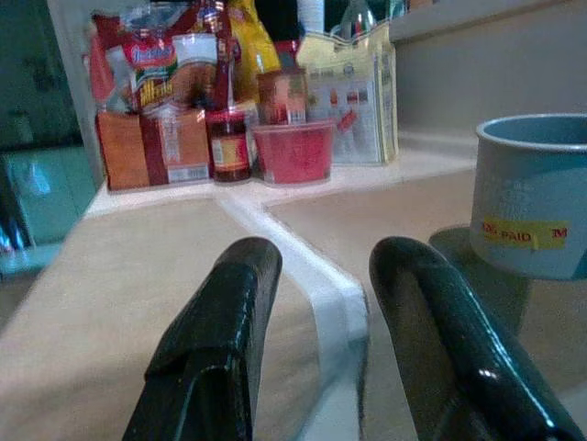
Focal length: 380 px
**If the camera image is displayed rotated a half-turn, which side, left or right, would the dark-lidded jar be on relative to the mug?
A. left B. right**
B

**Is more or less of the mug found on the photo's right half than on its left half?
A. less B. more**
B

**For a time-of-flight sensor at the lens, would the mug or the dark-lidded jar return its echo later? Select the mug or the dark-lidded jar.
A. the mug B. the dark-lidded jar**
B

